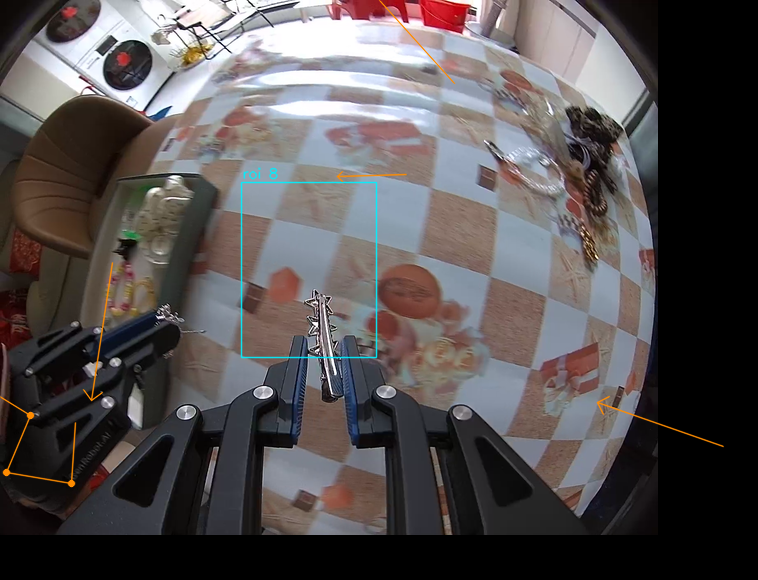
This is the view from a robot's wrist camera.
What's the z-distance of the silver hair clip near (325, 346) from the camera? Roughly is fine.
about 12 cm
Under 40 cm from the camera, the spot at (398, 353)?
yes
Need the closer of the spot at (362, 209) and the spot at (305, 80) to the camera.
the spot at (362, 209)
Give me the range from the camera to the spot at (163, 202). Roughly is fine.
about 21 cm
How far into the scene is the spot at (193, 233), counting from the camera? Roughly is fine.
about 24 cm
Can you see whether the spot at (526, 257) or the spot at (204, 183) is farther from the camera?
the spot at (204, 183)
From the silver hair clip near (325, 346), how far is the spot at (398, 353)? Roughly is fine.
about 9 cm
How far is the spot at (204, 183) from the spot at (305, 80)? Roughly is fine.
about 19 cm
